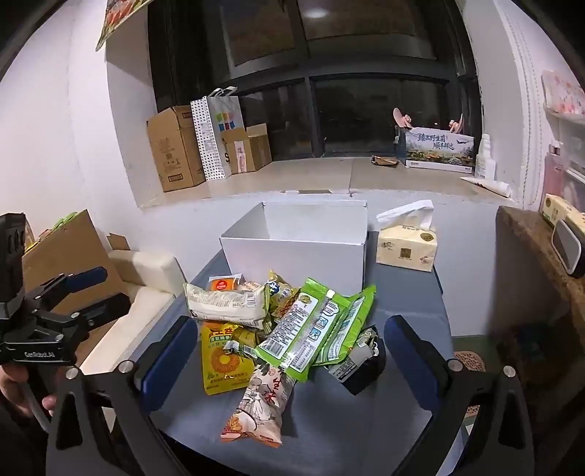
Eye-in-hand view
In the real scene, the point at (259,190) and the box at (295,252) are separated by 34.9cm, point to point.
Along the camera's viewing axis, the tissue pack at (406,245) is 42.0cm out.
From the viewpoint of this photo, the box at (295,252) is 39.6cm away.
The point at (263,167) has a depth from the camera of 100.6cm.
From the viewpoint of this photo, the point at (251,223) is 56.0cm away.
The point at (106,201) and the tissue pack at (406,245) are 135.8cm apart.
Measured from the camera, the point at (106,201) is 91.1cm away.
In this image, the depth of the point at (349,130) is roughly 93.7cm.
